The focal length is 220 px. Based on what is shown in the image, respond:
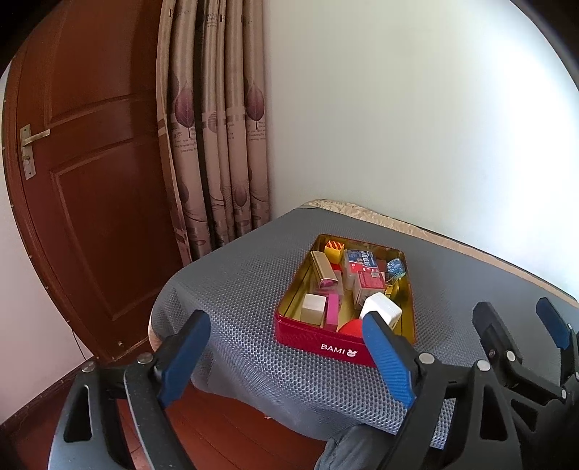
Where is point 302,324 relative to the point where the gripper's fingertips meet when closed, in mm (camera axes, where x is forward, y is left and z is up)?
(120, -19, -56)

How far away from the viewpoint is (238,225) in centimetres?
93.6

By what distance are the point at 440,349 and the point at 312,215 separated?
51.2 cm

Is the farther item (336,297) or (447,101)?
(447,101)

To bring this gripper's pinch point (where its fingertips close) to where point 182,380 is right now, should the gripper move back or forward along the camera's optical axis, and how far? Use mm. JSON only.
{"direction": "back", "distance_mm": 59}

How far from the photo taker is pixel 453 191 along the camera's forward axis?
0.523 meters

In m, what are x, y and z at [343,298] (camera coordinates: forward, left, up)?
(0.359, -0.094, -0.085)

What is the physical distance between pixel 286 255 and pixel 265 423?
64.1cm

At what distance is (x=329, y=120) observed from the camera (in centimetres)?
67.2

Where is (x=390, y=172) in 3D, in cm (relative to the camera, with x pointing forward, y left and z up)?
(63.2, -33.1, 24.0)

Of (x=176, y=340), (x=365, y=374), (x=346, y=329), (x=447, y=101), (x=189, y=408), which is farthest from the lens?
(x=189, y=408)

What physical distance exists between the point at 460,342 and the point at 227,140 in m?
0.908

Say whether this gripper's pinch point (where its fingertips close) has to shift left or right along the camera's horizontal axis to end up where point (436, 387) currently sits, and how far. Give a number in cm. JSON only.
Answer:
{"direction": "right", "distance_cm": 5.2}

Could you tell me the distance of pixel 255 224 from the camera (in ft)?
3.254

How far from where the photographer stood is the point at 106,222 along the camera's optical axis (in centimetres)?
62.6

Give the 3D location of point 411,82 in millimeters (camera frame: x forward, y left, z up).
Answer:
(447, -370, 492)

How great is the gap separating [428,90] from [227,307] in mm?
759

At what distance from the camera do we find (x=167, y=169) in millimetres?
642

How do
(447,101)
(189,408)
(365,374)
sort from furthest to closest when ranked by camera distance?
(189,408)
(447,101)
(365,374)

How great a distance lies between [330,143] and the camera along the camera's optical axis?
71.4 cm

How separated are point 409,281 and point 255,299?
255 mm

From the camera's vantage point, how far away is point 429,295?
357 mm

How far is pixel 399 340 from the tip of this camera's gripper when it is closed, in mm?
69

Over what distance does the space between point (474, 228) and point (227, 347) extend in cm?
75.0

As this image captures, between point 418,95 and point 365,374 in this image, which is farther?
point 418,95

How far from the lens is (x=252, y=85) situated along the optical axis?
2.294 ft

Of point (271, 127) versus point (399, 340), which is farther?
point (271, 127)
